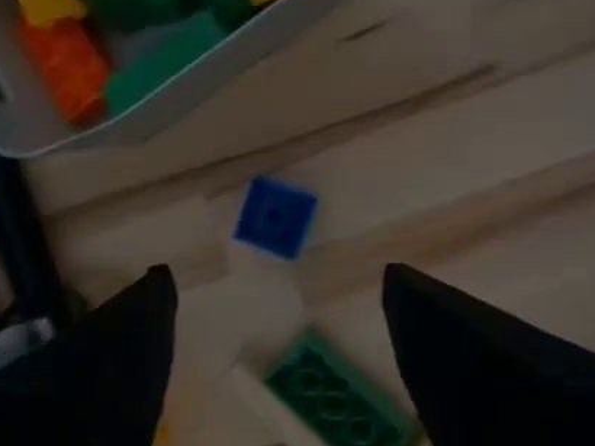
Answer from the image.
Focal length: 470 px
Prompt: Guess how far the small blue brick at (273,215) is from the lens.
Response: 22.4 cm

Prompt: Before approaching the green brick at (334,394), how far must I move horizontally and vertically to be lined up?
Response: right by 3.4 cm, down by 10.6 cm

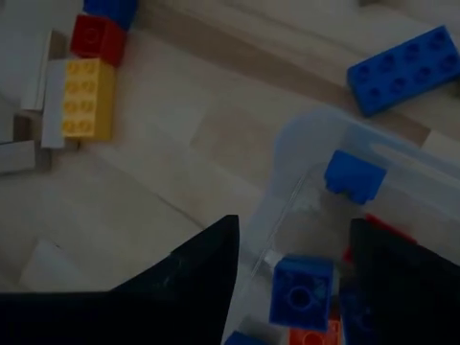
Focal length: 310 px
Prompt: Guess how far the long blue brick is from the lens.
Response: 19.4 cm

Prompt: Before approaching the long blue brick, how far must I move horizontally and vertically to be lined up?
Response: right by 7.5 cm, up by 5.0 cm

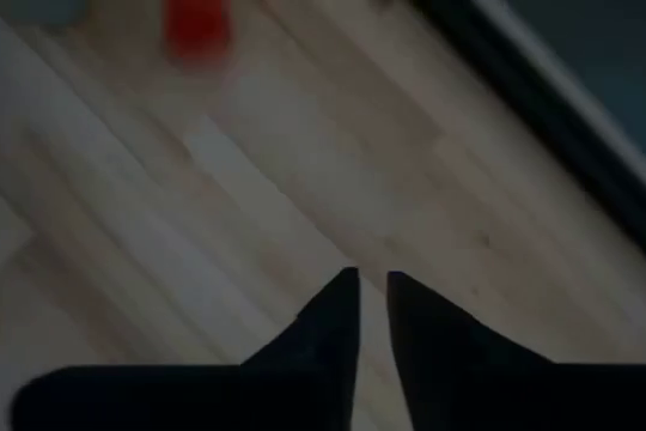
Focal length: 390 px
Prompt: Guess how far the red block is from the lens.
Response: 22.4 cm

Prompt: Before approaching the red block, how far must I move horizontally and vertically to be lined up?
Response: left by 9.4 cm, up by 8.0 cm

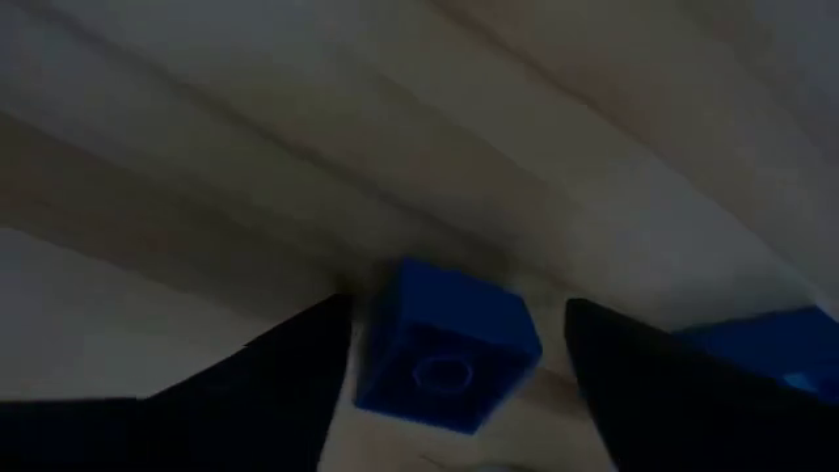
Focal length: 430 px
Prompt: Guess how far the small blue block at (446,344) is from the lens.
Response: 9.1 cm

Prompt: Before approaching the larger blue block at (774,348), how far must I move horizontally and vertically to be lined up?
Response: right by 8.2 cm, down by 1.0 cm

